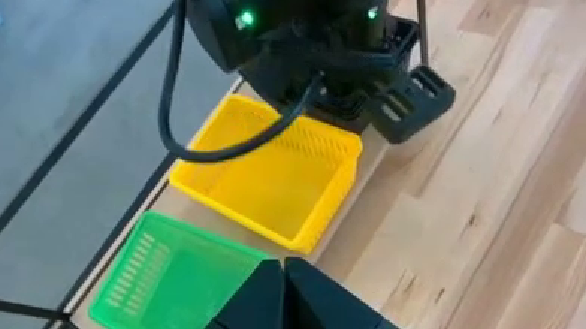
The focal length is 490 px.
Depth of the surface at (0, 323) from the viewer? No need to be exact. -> About 1607 mm
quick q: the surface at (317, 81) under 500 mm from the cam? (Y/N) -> Y
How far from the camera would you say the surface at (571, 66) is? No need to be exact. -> About 534 mm
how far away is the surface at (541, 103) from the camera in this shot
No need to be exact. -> About 521 mm
